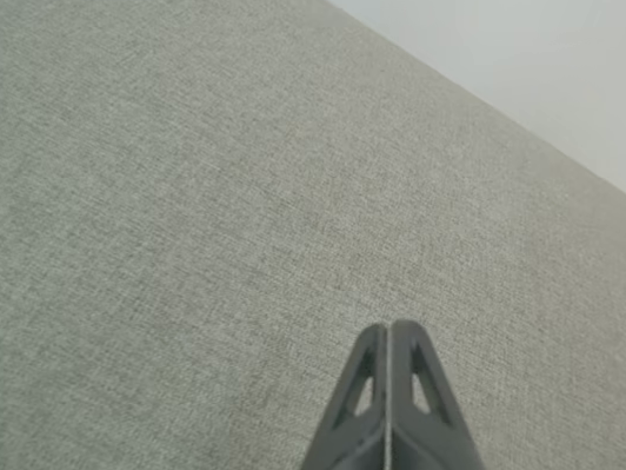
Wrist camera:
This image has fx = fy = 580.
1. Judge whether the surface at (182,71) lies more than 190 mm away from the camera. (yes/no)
Yes
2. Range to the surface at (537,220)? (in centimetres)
29.7 cm
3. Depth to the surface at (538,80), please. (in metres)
0.576 m
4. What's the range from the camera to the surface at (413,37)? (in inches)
23.1 in
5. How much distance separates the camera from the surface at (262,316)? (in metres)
0.183 m
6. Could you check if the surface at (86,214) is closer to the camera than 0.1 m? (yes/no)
No
